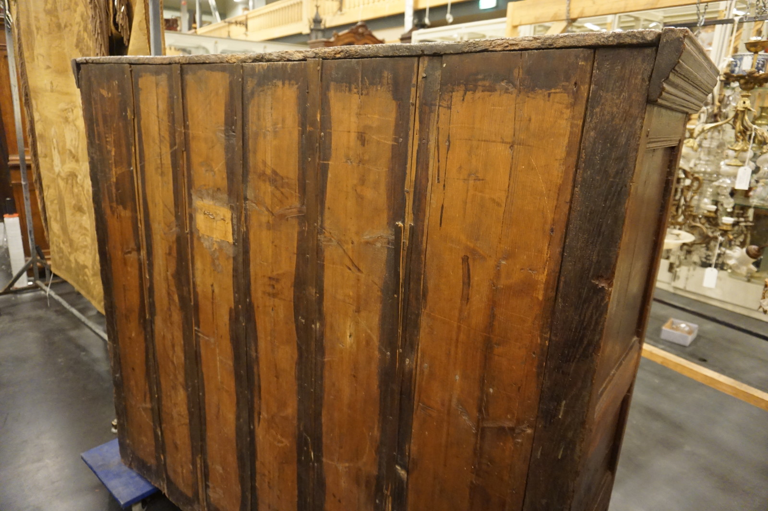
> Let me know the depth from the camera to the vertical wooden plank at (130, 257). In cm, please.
243.6 centimeters
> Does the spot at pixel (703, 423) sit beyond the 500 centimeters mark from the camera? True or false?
false
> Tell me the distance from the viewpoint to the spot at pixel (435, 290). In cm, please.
166.4 centimeters
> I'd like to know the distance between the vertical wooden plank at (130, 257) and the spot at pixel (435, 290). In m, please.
1.348 meters
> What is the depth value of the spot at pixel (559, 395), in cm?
155.1 centimeters
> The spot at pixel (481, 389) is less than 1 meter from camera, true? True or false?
false
